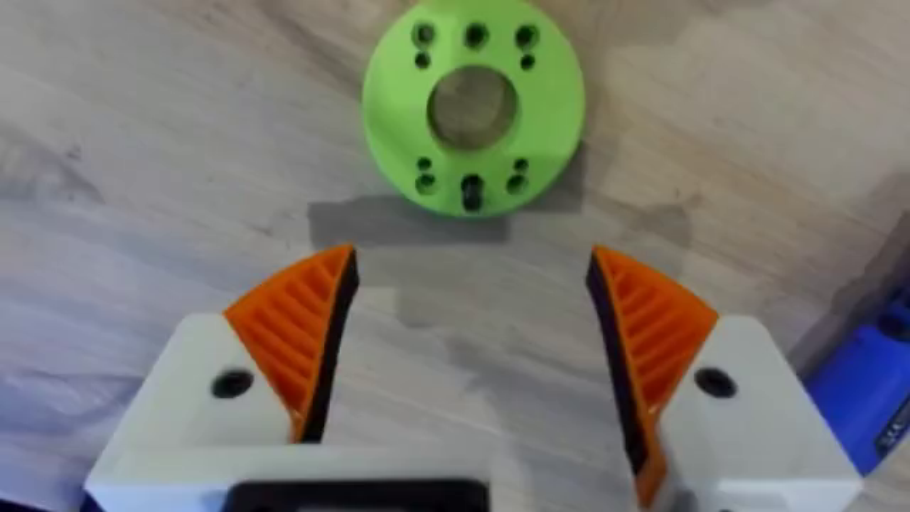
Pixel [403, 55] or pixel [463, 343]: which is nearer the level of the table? Pixel [463, 343].
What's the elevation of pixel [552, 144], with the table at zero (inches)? 0.8 inches.
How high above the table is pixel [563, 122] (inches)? 0.8 inches.
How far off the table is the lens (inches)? 9.1 inches.
